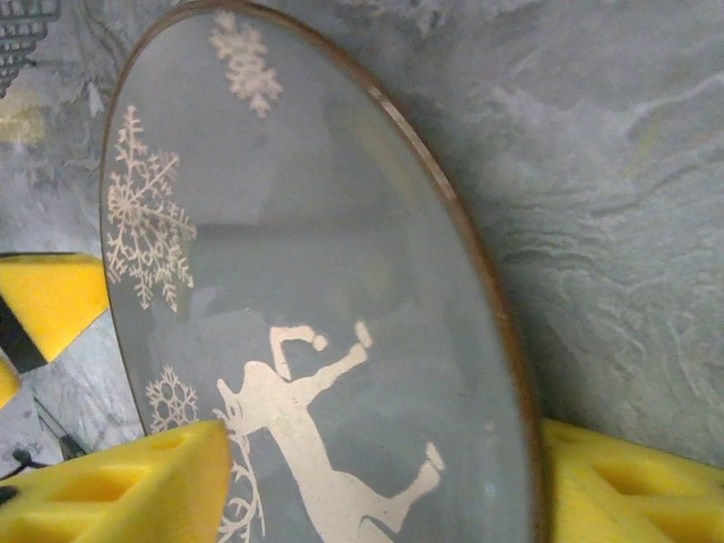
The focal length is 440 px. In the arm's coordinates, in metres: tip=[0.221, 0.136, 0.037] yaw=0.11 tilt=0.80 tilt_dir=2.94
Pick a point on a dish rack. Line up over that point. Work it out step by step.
Dish rack: at (31, 25)
Where the gripper would land: (407, 415)
Error right in the picture ~ -0.310 m
Error up in the picture ~ 0.153 m
Picture right, in the arm's axes = (cos(yaw), sin(yaw)) = (cos(0.11), sin(0.11)) = (0.994, 0.110)
Picture up, in the arm's axes = (-sin(yaw), cos(yaw)) = (-0.110, 0.994)
Move = error right * picture right + error up * picture up = -0.310 * (0.994, 0.110) + 0.153 * (-0.110, 0.994) = (-0.325, 0.118) m
New position = tip + move = (0.221, 0.136) + (-0.325, 0.118) = (-0.104, 0.254) m
Distance to move = sqrt((-0.325)**2 + 0.118**2) = 0.346 m
Lined up already (within 0.02 m)? 0.346 >= 0.02, so no
